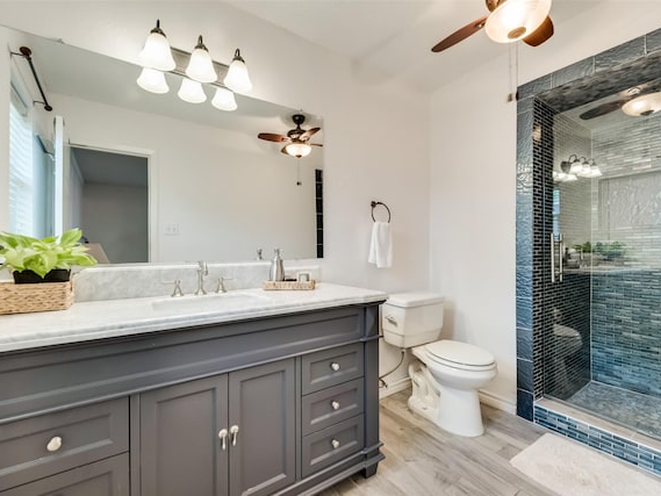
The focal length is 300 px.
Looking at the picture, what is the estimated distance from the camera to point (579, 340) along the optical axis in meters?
2.40

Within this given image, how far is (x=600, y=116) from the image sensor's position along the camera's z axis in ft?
7.33

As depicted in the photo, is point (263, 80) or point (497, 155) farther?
point (497, 155)

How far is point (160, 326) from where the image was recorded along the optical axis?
37.6 inches

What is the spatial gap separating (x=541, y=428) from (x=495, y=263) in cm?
107

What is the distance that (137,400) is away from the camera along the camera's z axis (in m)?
0.95

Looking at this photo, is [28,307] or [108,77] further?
[108,77]

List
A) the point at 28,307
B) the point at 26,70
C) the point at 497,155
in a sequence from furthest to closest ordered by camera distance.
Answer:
the point at 497,155 → the point at 26,70 → the point at 28,307

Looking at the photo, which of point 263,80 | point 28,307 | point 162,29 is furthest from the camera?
point 263,80

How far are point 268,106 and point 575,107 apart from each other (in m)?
2.12

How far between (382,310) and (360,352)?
30.4 inches

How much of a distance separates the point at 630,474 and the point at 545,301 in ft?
3.11

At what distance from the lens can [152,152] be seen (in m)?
1.51

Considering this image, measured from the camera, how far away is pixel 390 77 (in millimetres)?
2342

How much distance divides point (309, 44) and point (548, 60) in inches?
59.8

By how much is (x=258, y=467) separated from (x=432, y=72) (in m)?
2.70

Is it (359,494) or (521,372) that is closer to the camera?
(359,494)

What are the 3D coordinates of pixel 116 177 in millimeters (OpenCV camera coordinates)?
(-1007, -335, 1438)

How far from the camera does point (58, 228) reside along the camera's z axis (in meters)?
1.31

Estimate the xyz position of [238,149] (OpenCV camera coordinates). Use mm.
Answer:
(-533, -576, 1774)

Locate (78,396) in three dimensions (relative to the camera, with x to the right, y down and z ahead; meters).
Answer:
(-0.72, 0.42, 0.87)

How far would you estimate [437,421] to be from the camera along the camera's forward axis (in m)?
1.96

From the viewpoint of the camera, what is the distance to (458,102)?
2420 millimetres
